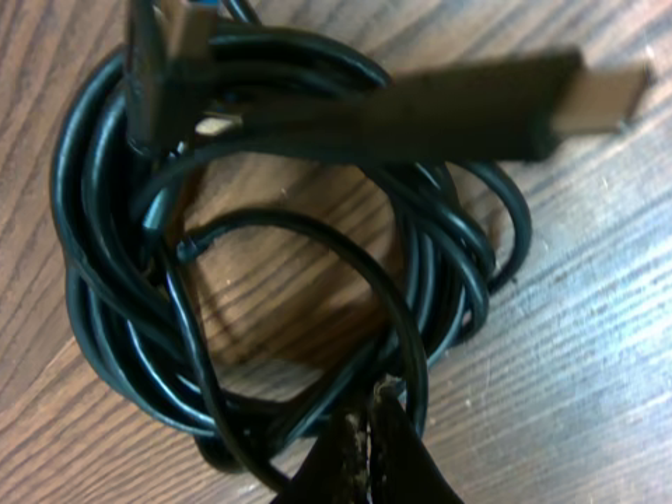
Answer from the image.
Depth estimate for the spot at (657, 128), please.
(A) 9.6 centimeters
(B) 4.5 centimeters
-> A
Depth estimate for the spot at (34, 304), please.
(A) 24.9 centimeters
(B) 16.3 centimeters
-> B
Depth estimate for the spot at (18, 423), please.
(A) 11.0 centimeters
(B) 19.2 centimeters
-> B
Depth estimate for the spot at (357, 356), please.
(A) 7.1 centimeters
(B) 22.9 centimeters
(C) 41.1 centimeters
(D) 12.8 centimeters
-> D
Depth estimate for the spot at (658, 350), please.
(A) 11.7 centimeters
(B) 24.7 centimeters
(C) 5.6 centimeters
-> A
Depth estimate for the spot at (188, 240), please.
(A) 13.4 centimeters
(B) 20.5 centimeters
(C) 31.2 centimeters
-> A
